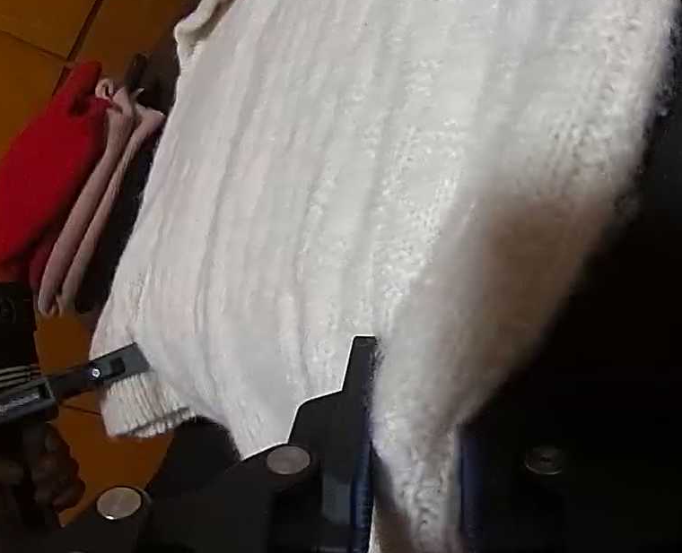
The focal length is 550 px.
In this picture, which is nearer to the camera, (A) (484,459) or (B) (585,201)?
(A) (484,459)

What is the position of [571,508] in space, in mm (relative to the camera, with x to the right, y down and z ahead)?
(30, 33, 67)

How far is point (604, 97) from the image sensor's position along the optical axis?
0.343 feet

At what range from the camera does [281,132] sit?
23.0 centimetres

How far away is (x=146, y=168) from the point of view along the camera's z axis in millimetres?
567

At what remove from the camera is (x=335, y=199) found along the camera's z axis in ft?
0.574

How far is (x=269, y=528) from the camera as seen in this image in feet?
0.234

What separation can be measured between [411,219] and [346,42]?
0.320ft

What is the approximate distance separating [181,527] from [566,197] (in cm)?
9.4

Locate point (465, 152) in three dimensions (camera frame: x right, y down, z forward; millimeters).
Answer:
(30, -30, 132)

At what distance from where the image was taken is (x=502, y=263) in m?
0.108

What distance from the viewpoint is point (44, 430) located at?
1.233 feet

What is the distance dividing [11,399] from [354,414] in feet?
1.121

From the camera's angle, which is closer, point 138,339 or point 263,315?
point 263,315

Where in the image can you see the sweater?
(430,81)

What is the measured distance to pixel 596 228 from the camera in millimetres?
107

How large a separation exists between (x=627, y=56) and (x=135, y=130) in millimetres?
549

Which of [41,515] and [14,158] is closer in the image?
[41,515]
